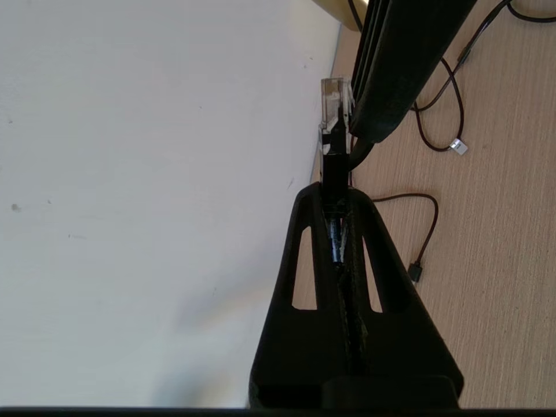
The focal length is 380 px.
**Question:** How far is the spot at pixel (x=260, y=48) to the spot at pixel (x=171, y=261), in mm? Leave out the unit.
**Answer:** 290

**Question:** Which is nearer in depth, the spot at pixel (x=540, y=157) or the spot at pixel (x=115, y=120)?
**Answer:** spot at pixel (x=540, y=157)

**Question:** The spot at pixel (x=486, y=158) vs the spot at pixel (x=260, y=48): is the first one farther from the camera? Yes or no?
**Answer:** No.

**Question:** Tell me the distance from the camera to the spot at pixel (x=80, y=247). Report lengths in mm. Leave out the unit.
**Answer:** 377

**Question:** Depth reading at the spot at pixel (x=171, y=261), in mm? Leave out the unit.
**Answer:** 431

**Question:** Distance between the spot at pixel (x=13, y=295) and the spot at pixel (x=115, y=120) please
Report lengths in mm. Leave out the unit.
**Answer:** 188

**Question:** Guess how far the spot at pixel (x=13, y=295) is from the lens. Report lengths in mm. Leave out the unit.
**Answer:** 347

